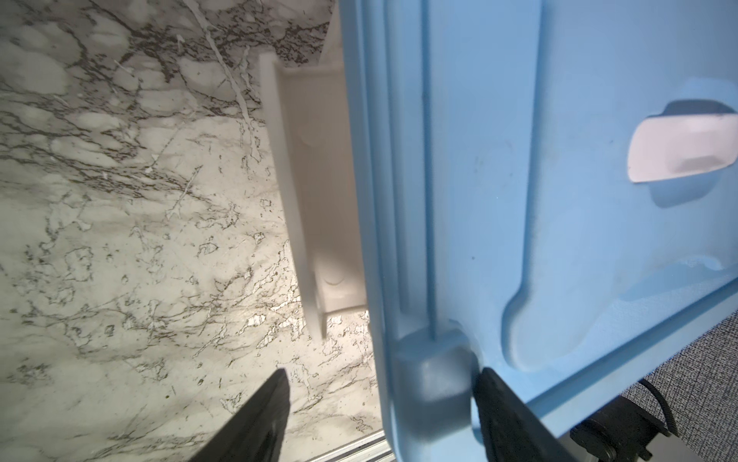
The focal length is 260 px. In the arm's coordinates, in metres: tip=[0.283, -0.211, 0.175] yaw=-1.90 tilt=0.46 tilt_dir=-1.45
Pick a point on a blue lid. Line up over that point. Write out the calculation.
Blue lid: pixel (552, 272)
Where the gripper would land: (377, 386)
Gap right in the picture ≈ 0.063 m
Gap up in the picture ≈ 0.037 m
Picture right, in the arm's axes = (cos(yaw), sin(yaw)) = (cos(-1.90), sin(-1.90)) = (-0.323, -0.946)
Picture up, in the arm's axes = (-sin(yaw), cos(yaw)) = (0.946, -0.323)
Move = gap right × picture right + gap up × picture up = 0.063 × (-0.323, -0.946) + 0.037 × (0.946, -0.323) = (0.015, -0.072) m
Goal = tip + move = (0.283, -0.211) + (0.015, -0.072) = (0.298, -0.283) m
Distance to move = √(0.015² + (-0.072)²) = 0.074 m
Lined up before moving (within 0.02 m)? 0.074 ≥ 0.02, so no
